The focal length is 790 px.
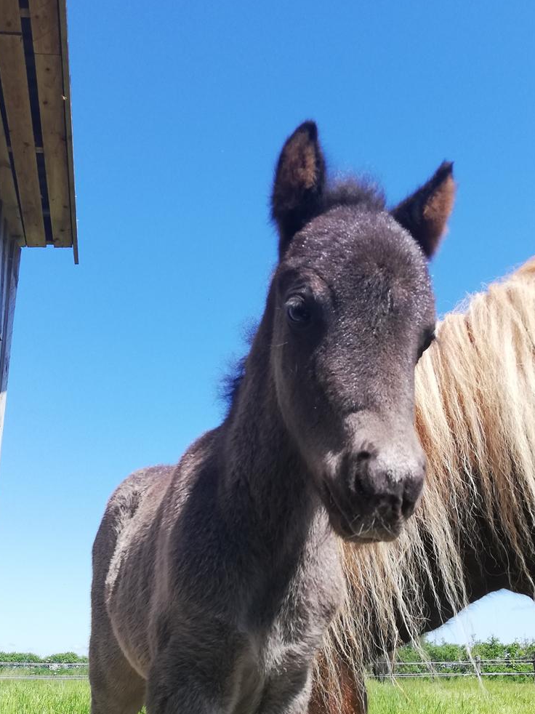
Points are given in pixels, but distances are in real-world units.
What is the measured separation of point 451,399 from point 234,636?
1356 mm

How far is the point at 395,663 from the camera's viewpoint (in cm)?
299

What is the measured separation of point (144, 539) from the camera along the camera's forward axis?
3.02 m

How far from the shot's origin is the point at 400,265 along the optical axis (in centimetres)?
199

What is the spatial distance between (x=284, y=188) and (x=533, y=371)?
1.21 m

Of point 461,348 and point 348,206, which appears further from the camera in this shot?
point 461,348

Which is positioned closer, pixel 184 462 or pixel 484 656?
pixel 184 462

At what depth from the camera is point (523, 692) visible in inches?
589

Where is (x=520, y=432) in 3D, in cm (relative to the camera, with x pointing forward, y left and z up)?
(275, -88, -27)

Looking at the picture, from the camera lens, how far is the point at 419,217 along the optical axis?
239cm

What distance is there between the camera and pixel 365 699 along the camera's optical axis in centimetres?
294

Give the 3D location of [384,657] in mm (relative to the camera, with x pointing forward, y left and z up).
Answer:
(2925, -443, -1141)

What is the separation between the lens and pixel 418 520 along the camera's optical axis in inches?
112

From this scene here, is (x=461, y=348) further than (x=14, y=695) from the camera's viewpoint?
No

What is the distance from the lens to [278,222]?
91.0 inches

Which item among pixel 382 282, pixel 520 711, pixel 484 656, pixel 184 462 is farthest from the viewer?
pixel 484 656

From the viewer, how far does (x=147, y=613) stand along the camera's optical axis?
2.64 metres

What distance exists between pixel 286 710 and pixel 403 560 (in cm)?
84

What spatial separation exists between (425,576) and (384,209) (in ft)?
4.58

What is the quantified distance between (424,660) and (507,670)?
87.0 feet

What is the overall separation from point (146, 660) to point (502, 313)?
1.83 metres

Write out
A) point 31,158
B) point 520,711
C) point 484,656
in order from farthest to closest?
point 484,656, point 520,711, point 31,158

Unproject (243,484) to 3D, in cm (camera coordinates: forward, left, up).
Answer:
(224, 7, -37)
